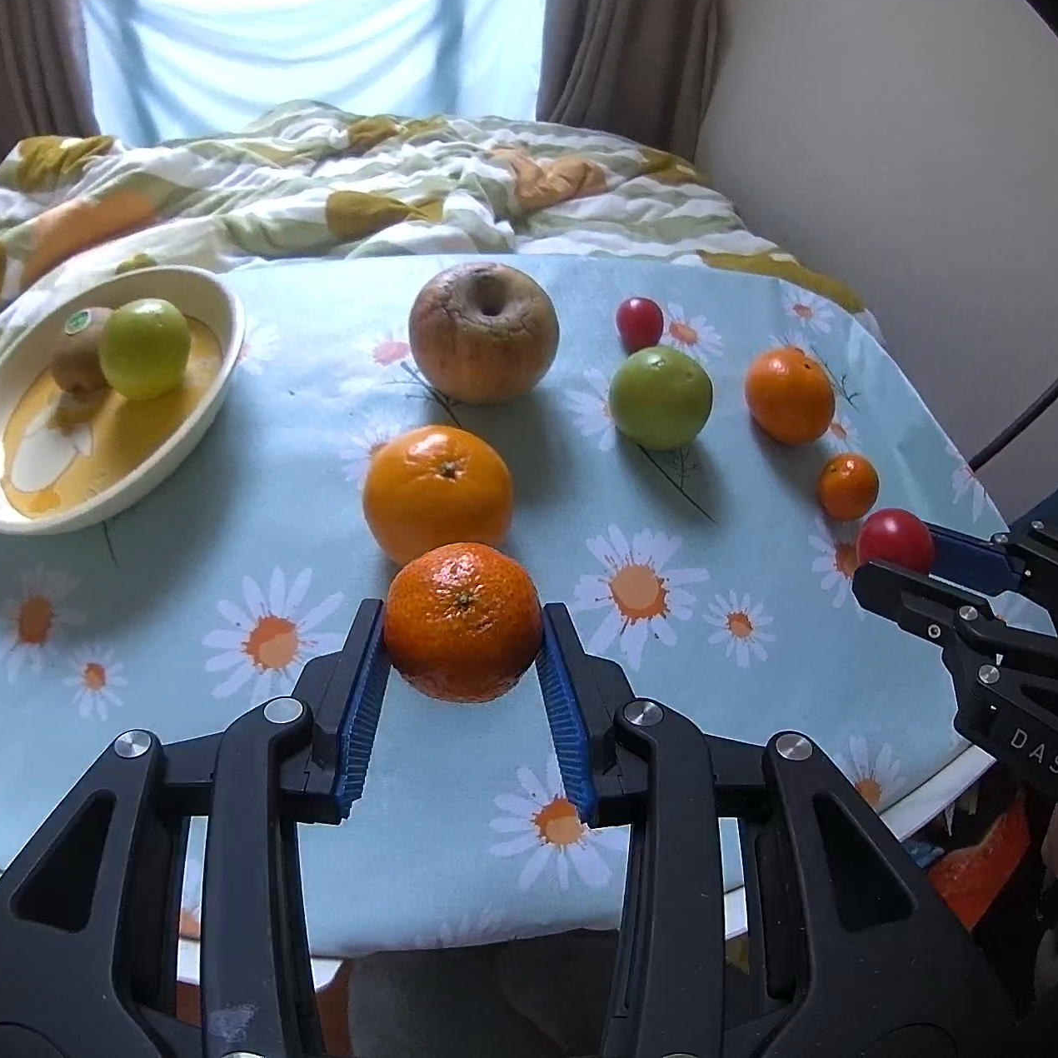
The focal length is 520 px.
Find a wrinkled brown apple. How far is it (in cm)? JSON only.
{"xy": [484, 334], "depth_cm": 21.7}
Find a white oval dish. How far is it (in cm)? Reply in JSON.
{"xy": [197, 292], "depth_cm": 27.3}
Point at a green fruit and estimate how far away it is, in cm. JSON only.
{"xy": [660, 397], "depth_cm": 22.4}
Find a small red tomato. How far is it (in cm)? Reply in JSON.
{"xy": [895, 536], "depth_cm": 13.1}
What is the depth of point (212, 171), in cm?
71.6
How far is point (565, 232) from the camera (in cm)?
74.3
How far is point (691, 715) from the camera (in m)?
0.179
